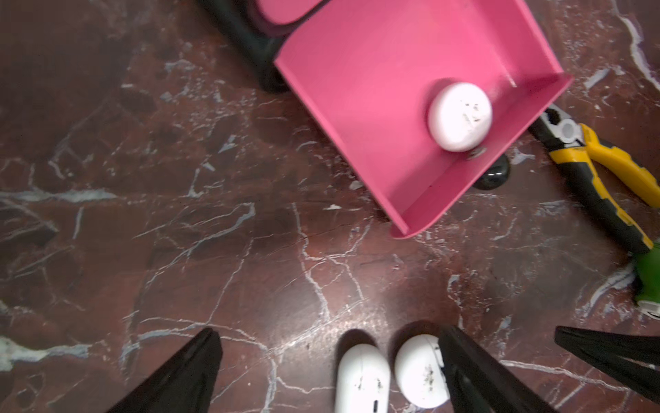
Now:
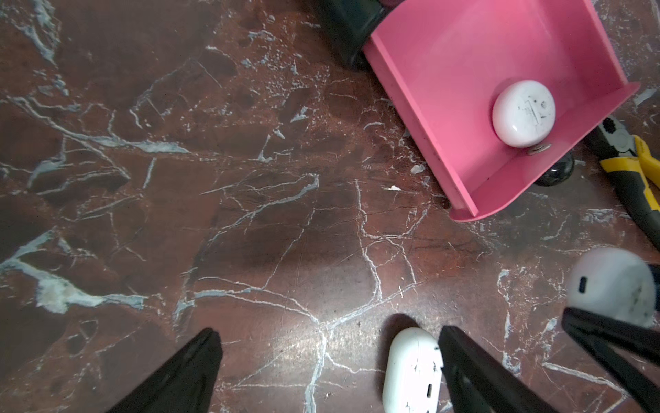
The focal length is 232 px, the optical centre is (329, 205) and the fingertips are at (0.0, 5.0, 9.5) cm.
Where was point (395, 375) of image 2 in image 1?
[343, 394]
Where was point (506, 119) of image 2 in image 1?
[441, 125]
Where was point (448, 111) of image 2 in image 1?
[381, 122]
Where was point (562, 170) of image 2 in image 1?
[499, 173]
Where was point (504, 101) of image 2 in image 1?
[438, 106]
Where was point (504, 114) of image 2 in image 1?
[439, 119]
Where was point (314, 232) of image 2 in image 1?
[254, 262]
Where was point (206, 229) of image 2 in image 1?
[143, 272]
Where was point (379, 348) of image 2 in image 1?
[330, 367]
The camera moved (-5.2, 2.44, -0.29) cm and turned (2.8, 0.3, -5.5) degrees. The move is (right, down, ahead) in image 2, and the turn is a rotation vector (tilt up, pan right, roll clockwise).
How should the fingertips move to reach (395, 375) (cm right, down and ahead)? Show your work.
Same point in image 1: (343, 394)
Lens distortion: small
With the camera's turn undone = (343, 394) rotated by (-2.8, -0.3, 5.5) degrees = (323, 414)
Disparity in x = 323 − 395 = -72 px
Pixels from centre = 323 − 329 = -6 px
Depth = (focal length × move right − pixels from centre × move ahead) / disparity = (232 × (-5.2) − (-6) × (-0.29)) / (-72) = (-1206.4 − 1.74) / (-72) = -1208.14 / (-72) = 16.8 cm
Right of the camera ≈ 4.8 cm
Down from the camera ≈ 11.5 cm
From the fingertips = (right, down, depth) − fingertips = (4.8, 11.5, 16.8) − (0.0, 5.0, 9.5) = (4.8, 6.5, 7.3) cm
Is that point where the fingertips would close? no
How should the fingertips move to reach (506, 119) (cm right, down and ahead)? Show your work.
Same point in image 1: (441, 125)
Lens distortion: small
With the camera's turn undone = (441, 125) rotated by (-2.8, -0.3, 5.5) degrees = (444, 148)
Disparity in x = 444 − 506 = -62 px
Pixels from centre = 444 − 329 = 115 px
Depth = (focal length × move right − pixels from centre × move ahead) / disparity = (232 × (-5.2) − 115 × (-0.29)) / (-62) = (-1206.4 − (-33.35)) / (-62) = -1173.05 / (-62) = 18.9 cm
Right of the camera ≈ 14.5 cm
Down from the camera ≈ -6.6 cm
From the fingertips = (right, down, depth) − fingertips = (14.5, -6.6, 18.9) − (0.0, 5.0, 9.5) = (14.5, -11.6, 9.4) cm
Is that point where the fingertips would close? no
